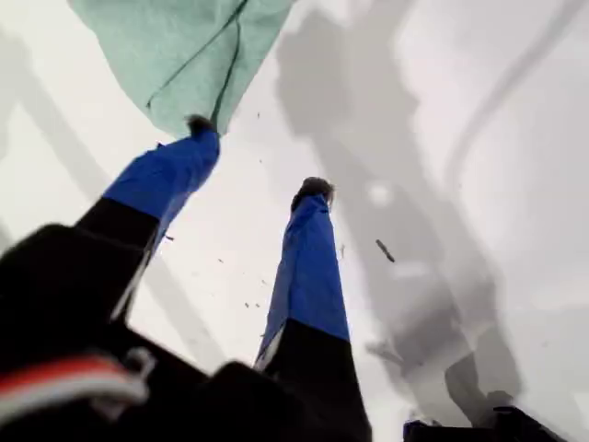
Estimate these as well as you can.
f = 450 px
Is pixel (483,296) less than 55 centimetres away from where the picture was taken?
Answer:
yes
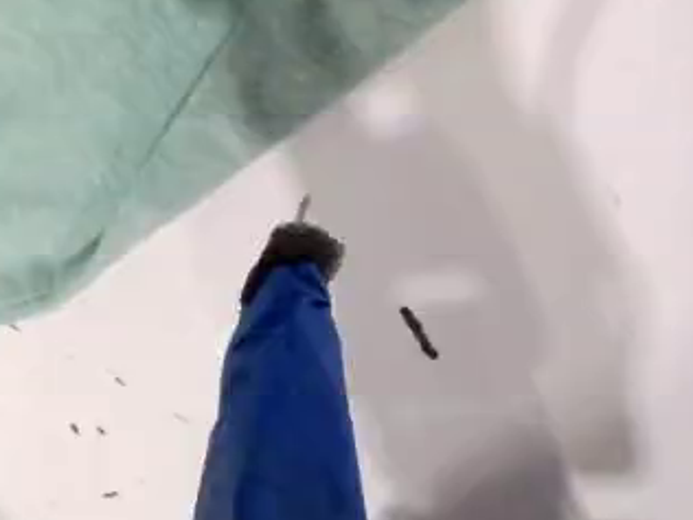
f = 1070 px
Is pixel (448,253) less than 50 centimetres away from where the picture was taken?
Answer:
yes
